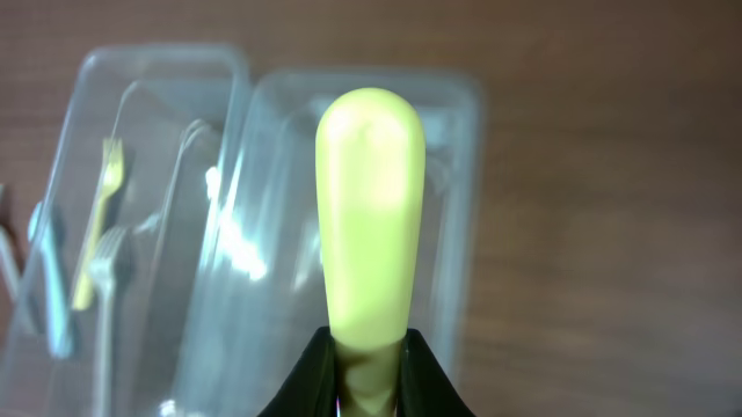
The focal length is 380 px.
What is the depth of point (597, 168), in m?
0.266
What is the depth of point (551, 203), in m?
0.269
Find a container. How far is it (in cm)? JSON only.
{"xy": [223, 314], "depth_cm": 30.8}
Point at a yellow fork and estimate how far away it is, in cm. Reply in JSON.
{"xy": [111, 175], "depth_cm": 35.5}
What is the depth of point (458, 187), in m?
0.285
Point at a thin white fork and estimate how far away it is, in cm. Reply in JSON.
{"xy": [111, 244], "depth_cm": 34.4}
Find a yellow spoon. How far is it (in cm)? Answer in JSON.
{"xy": [369, 131], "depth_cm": 7.4}
